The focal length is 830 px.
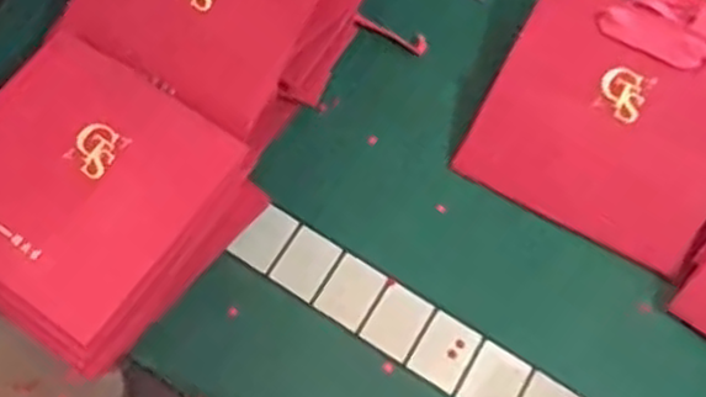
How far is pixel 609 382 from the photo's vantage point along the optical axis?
1.630ft

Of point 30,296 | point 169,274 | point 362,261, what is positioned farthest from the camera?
point 362,261

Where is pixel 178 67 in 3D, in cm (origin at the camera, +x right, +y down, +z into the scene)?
(-10.0, -7.5, 46.2)

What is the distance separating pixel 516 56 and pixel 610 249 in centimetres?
12.8

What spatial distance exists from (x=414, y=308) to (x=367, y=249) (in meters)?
0.043

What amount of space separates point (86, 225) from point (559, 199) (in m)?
0.281

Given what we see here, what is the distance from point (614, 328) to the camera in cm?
50.5

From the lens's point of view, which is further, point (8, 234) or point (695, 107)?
point (695, 107)

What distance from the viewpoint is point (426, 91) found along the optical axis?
54.5 cm

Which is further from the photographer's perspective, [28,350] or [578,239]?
[578,239]

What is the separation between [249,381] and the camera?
478 millimetres

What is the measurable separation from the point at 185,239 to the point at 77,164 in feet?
0.240

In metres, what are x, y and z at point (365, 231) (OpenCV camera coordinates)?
(0.006, 0.019, 0.511)

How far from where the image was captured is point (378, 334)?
0.487 metres

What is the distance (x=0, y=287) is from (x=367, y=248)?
21.4cm

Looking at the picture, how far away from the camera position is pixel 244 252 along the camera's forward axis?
1.615 feet

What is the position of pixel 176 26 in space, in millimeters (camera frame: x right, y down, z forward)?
(-102, -100, 465)

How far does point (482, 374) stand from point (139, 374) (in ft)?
0.635

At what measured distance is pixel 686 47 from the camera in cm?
52.5

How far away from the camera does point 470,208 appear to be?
522mm

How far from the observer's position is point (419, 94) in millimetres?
544

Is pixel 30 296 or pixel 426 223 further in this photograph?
pixel 426 223

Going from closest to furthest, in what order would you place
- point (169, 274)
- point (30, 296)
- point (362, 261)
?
1. point (30, 296)
2. point (169, 274)
3. point (362, 261)
